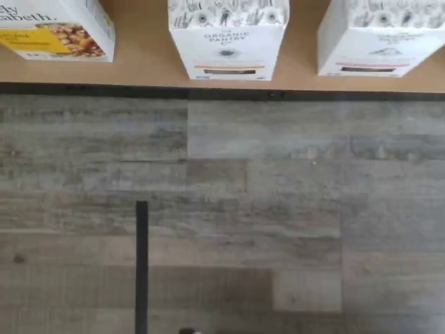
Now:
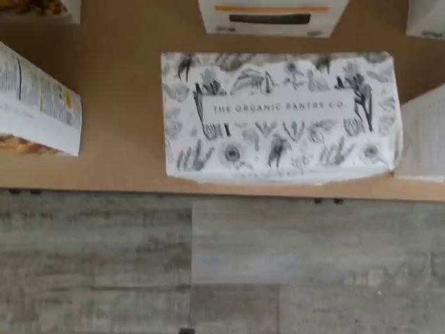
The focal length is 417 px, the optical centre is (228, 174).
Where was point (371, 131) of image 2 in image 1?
[271, 5]
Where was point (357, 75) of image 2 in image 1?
out of view
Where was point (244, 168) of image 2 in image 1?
[208, 25]
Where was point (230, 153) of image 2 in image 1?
[201, 18]
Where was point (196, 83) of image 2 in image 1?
out of view
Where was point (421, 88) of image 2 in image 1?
hidden
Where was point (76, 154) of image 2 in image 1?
[111, 61]
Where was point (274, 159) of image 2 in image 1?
[224, 21]
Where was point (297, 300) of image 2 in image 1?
[259, 169]
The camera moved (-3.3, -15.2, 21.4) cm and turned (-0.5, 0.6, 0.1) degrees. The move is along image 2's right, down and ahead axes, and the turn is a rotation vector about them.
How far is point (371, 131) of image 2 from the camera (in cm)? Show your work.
In image 1: (271, 5)
Lens distortion: small
With the camera's turn undone = (271, 5) rotated by (0.5, -0.6, -0.1) degrees = (266, 1)
Disparity in y = 1 − 131 = -130 px
Pixels from centre = 1 − 174 = -173 px
Depth = (focal length × move down − pixels from centre × move ahead) / disparity = (417 × (-15.2) − (-173) × 21.4) / (-130) = (-6338.4 − (-3702.2)) / (-130) = -2636.2 / (-130) = 20.3 cm
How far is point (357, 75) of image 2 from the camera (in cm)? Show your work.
In image 1: out of view, so can't triangulate
Estimated depth ≈ 21.0 cm
